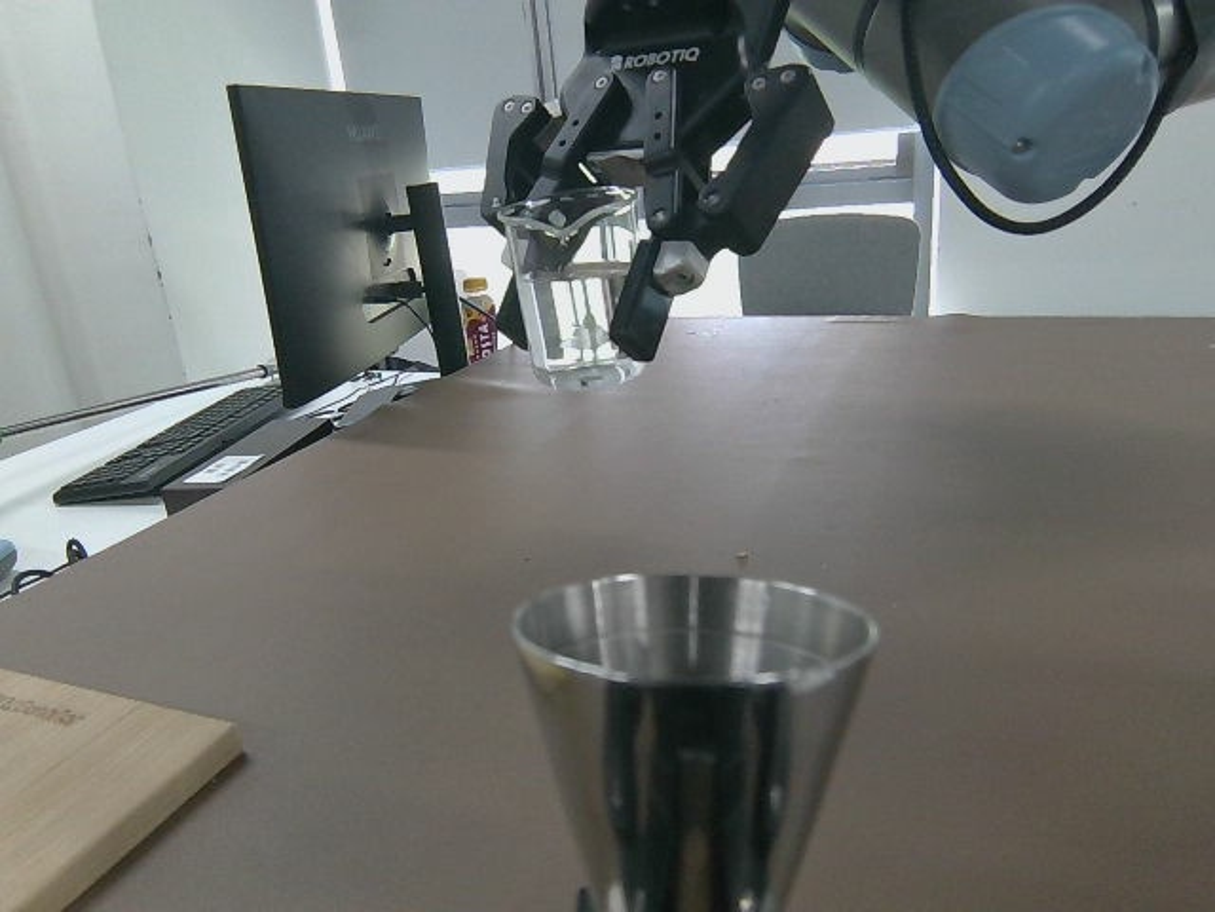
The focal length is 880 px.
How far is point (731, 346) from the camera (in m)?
1.14
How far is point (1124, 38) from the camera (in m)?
0.33
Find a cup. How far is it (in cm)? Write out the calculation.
Pixel: (572, 238)
Edge pixels: (563, 192), (602, 384)
Span in the image = √((602 − 563)² + (384 − 192)²) = 196 px
Physical span ≈ 6.8 cm
Distance from the camera = focal length × physical span ÷ span in the image = 880 × 6.8 ÷ 196 = 30.5 cm
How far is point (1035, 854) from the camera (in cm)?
34.1
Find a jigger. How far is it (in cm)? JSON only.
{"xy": [693, 698], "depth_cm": 13.0}
